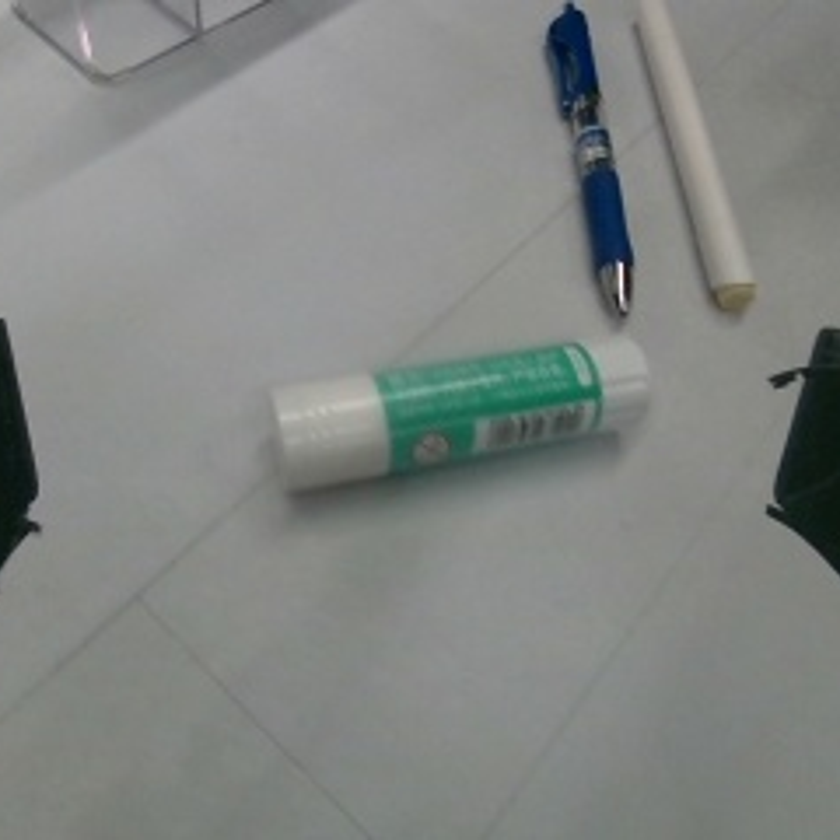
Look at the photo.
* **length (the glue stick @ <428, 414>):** 94mm.
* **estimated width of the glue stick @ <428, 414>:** 23mm.
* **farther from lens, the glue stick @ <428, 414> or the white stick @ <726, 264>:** The white stick.
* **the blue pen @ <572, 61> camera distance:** 275mm.
